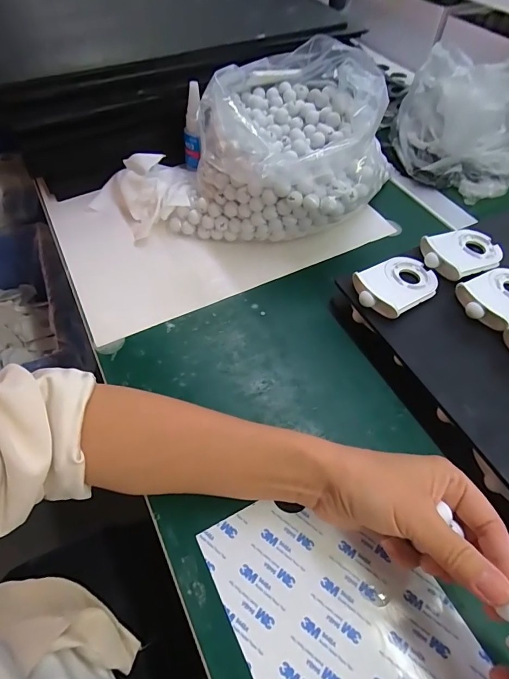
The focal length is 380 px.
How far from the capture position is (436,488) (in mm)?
238

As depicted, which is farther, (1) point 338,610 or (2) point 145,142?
(2) point 145,142

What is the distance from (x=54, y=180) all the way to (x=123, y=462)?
15.72 inches

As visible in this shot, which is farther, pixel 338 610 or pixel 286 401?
pixel 286 401

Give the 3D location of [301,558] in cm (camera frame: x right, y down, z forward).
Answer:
(3.4, 15.8, 27.6)

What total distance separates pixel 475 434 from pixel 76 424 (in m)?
0.297

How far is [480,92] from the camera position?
0.458 metres

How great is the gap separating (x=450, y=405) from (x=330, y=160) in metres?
0.255

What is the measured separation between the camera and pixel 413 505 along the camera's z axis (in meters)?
0.221

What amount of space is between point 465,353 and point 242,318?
213 millimetres

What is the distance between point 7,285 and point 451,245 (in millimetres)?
961

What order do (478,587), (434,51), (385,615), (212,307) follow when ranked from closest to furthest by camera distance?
1. (478,587)
2. (385,615)
3. (212,307)
4. (434,51)

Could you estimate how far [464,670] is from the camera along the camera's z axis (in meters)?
0.242

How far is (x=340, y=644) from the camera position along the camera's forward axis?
248 mm

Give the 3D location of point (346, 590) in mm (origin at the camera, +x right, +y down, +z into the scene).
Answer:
(64, 173, 265)

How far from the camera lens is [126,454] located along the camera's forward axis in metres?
0.259

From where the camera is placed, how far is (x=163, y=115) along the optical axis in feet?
1.632

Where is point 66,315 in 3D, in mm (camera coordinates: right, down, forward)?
(-364, -46, 741)

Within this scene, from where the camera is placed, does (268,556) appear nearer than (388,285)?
Yes

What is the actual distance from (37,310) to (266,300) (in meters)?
0.683

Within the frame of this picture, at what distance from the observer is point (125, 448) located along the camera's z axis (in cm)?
26.1

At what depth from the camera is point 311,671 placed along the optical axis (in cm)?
23.9

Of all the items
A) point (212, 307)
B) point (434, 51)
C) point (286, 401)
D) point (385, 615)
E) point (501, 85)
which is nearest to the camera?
point (385, 615)
